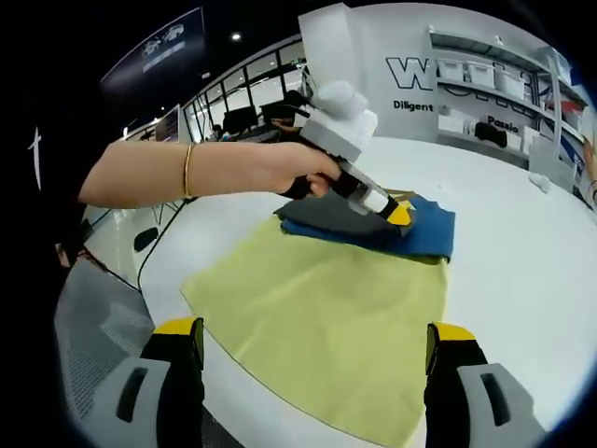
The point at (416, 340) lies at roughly 16.4 cm from the camera.
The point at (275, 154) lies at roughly 17.7 cm from the camera.
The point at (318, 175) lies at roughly 20.7 cm from the camera.
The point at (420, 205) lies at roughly 35.3 cm from the camera.
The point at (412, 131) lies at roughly 203.8 cm from the camera.
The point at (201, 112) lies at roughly 438.8 cm from the camera.
